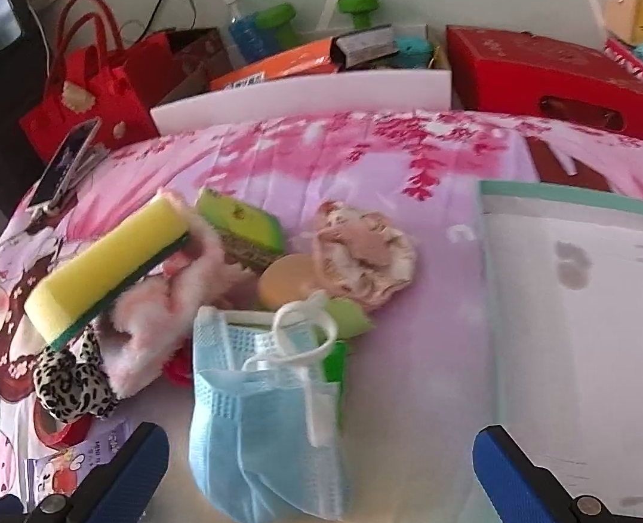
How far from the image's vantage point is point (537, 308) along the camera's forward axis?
19.7 centimetres

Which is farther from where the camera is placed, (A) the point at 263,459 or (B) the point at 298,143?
(B) the point at 298,143

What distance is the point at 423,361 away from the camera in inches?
7.45

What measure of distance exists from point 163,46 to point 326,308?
0.557 m

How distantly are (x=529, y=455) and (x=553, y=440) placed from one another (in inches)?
0.64

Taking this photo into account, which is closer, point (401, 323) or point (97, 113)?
point (401, 323)

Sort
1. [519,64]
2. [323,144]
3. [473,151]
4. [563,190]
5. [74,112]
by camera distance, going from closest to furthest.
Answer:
[563,190], [473,151], [323,144], [519,64], [74,112]

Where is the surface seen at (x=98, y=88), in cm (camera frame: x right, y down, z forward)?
(-35.0, -29.3, 46.5)

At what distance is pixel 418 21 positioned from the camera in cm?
58.4

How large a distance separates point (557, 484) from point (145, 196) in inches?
15.92

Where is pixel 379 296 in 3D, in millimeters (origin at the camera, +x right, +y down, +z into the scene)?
(32, 19, 200)

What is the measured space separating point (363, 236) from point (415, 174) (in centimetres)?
12.8

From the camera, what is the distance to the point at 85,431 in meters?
0.185

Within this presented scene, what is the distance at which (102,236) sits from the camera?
0.330 meters

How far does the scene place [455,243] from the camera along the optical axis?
0.808 ft

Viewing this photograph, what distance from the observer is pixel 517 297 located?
20.4 centimetres

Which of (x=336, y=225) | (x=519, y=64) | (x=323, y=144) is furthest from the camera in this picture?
(x=519, y=64)

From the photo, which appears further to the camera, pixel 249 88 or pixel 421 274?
pixel 249 88

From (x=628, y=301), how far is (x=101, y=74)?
68.4cm

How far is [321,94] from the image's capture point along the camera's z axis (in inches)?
16.73

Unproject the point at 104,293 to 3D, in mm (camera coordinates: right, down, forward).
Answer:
(-102, 12, 152)

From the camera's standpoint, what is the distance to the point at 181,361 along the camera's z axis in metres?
0.179

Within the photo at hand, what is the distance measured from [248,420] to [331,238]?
109mm
